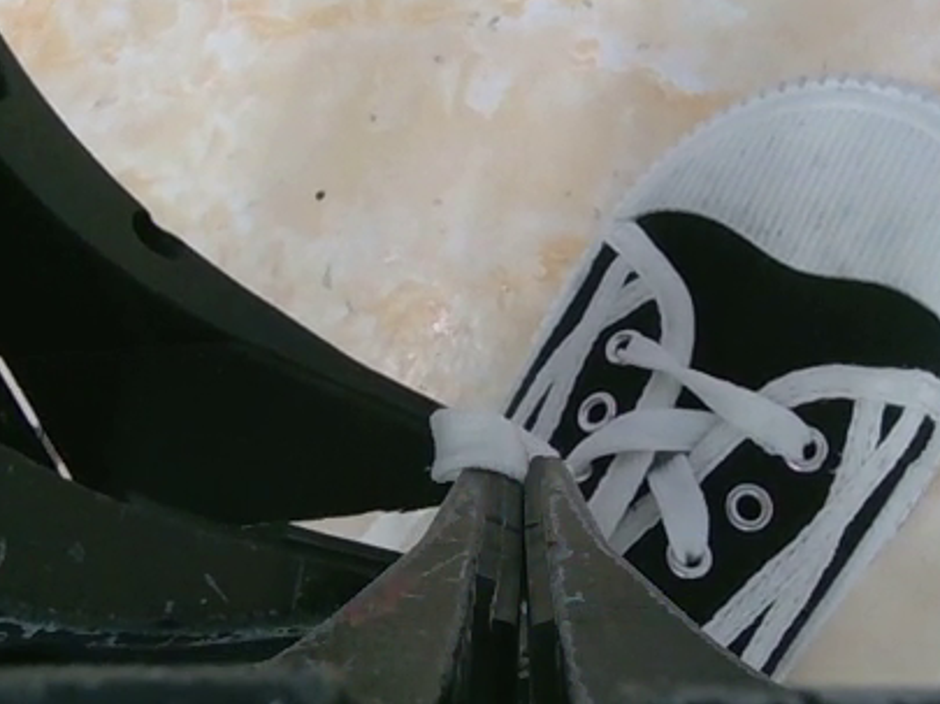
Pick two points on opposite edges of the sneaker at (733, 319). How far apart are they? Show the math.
Real size ≈ 8.6 cm
Endpoints: (609, 221), (932, 476)
Apparent size = √((932 − 609)² + (476 − 221)²) = 412 px
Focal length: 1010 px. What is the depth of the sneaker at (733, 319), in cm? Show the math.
Distance = focal length × real size ÷ apparent size = 1010 × 8.6 ÷ 412 = 21.1 cm
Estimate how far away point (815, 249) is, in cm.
20.4
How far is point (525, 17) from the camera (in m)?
0.29
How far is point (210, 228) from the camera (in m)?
0.31
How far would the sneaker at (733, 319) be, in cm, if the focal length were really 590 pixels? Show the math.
Distance = focal length × real size ÷ apparent size = 590 × 8.6 ÷ 412 = 12.3 cm
